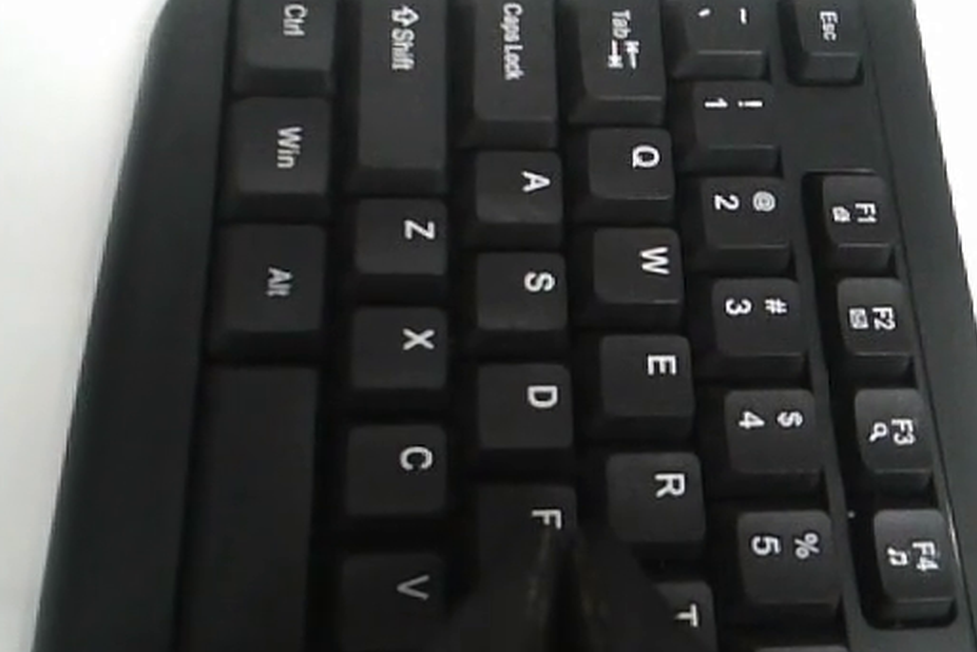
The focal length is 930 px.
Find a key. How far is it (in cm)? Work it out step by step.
Position in the image: (278, 143)
Edge pixels: (227, 159), (329, 159)
Size in pixels = 329 - 227 = 102 px
Physical size ≈ 1.6 cm
Depth = focal length * physical size / size in pixels = 930 * 1.6 / 102 = 14.6 cm
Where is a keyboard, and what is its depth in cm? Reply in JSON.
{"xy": [485, 257], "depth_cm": 14.8}
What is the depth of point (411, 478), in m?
0.136
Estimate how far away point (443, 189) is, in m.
0.153
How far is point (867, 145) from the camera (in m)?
0.164
